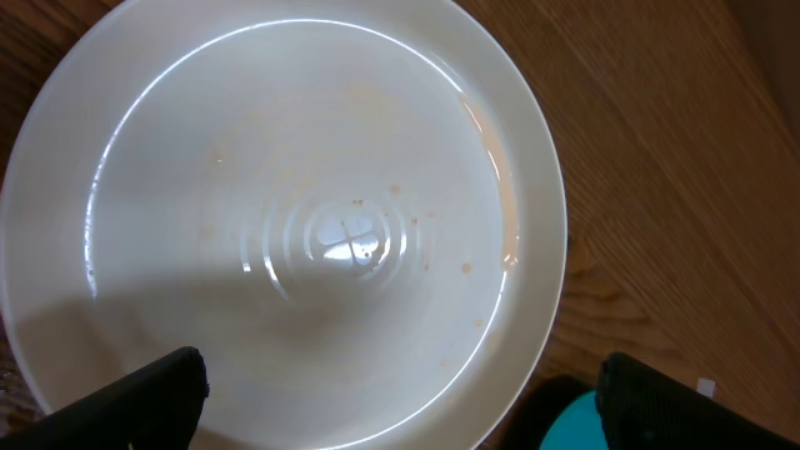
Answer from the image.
Question: Estimate the left/right move needed to align the gripper with the white plate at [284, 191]. In cm, please.
Answer: 4.3 cm to the left.

Question: To center the gripper's aim on the white plate, which vertical direction in the camera picture?
Answer: Up.

Question: Camera-to-white plate range (cm)?
Answer: Approximately 15.0 cm.

